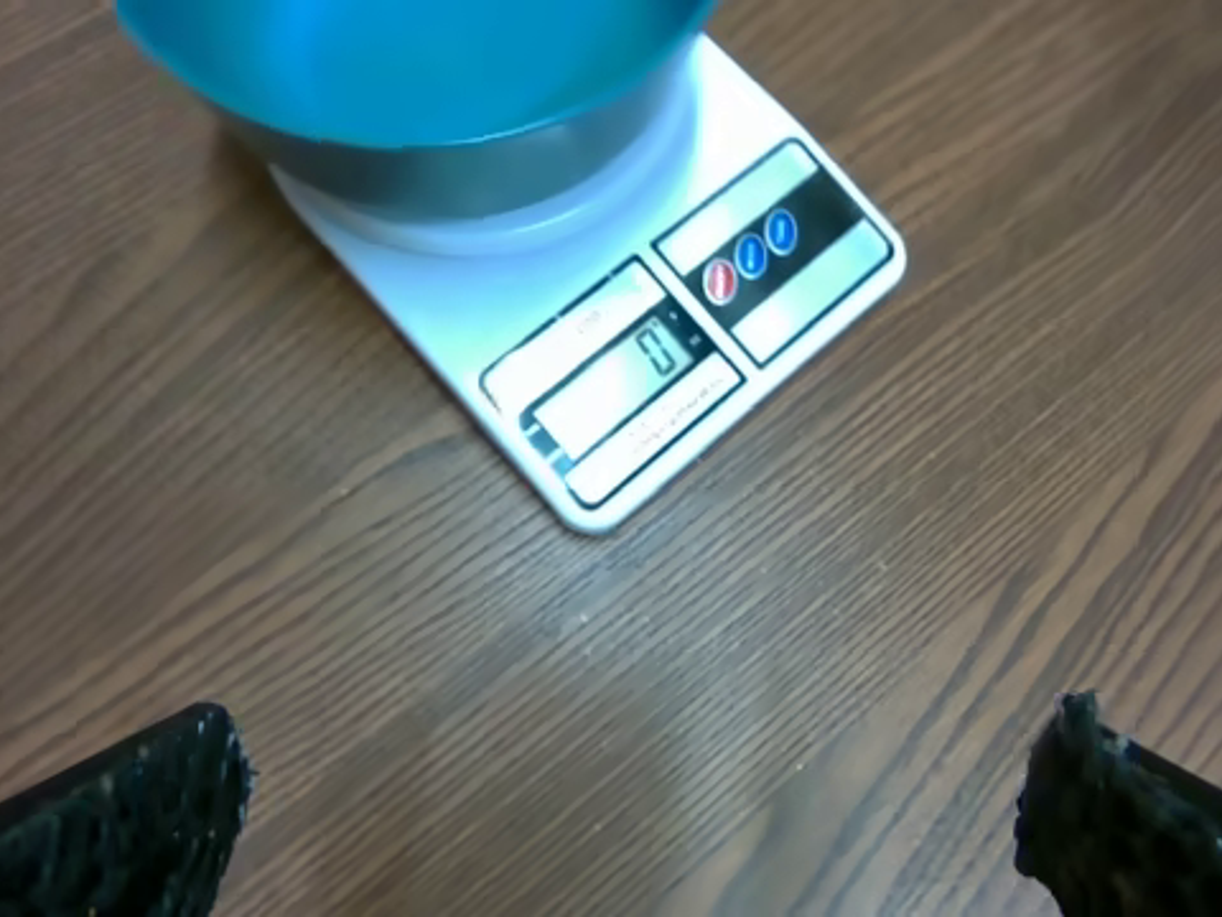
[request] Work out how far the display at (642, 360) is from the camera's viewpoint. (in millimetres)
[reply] Somewhere near 265 millimetres.
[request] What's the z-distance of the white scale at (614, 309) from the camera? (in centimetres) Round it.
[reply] It's roughly 27 centimetres from the lens.
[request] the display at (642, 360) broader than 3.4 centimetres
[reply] no
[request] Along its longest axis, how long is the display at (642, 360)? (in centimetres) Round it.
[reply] Looks like 5 centimetres.
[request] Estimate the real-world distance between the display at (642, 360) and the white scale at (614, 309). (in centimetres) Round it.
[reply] Somewhere around 2 centimetres.
